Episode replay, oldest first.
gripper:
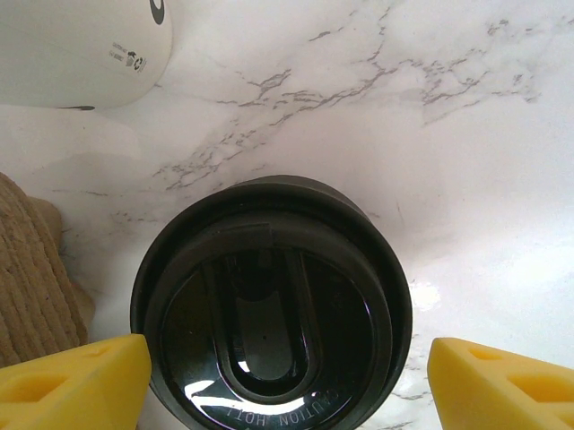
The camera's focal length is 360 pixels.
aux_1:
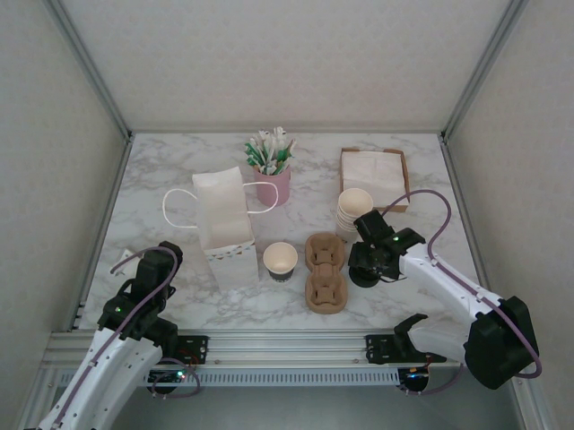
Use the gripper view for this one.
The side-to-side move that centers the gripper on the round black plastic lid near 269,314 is 0.2 inches to the left.
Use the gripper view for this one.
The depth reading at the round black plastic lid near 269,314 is 3.7 inches.
